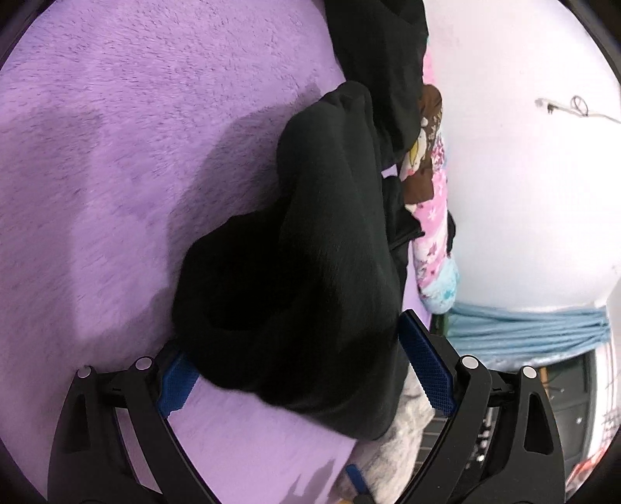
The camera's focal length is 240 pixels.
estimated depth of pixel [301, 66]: 196 mm
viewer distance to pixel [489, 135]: 831 mm
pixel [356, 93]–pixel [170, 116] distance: 155 mm
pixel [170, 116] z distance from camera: 89 mm
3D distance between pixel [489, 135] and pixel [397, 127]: 993 mm
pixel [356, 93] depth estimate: 170 mm
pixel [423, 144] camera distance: 627 mm
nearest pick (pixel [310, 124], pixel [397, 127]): pixel [310, 124]
